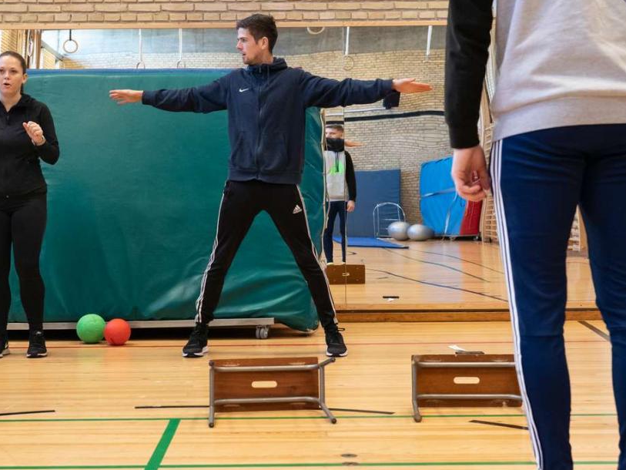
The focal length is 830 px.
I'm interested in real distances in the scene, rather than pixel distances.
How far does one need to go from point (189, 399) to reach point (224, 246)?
99 cm

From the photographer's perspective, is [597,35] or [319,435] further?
[319,435]

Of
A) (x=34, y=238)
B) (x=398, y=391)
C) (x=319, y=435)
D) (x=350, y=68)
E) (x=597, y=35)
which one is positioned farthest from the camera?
(x=350, y=68)

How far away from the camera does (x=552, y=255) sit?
1.76 meters

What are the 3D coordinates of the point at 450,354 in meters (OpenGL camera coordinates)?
(0.53, -0.46, -3.27)

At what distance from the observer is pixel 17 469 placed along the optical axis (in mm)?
2422

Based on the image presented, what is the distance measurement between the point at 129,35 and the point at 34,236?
1150 centimetres

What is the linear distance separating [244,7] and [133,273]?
2.27 meters

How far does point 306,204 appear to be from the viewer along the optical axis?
16.3ft

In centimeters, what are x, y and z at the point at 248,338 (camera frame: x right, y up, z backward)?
(-38, -61, -494)

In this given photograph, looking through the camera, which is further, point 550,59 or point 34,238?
point 34,238

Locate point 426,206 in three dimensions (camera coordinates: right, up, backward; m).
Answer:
(2.18, 0.57, -16.17)

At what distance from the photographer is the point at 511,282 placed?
1813 millimetres

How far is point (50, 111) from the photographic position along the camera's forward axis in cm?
481

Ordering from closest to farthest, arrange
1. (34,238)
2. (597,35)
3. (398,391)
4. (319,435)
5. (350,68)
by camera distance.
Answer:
1. (597,35)
2. (319,435)
3. (398,391)
4. (34,238)
5. (350,68)

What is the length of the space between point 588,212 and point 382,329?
11.8 feet

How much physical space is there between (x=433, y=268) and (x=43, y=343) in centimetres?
548

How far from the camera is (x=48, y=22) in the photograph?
590 centimetres

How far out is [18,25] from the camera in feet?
19.3

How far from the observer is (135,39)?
49.3 feet

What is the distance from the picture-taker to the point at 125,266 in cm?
488

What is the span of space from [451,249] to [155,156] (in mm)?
8516

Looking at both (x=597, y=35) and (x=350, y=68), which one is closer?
(x=597, y=35)
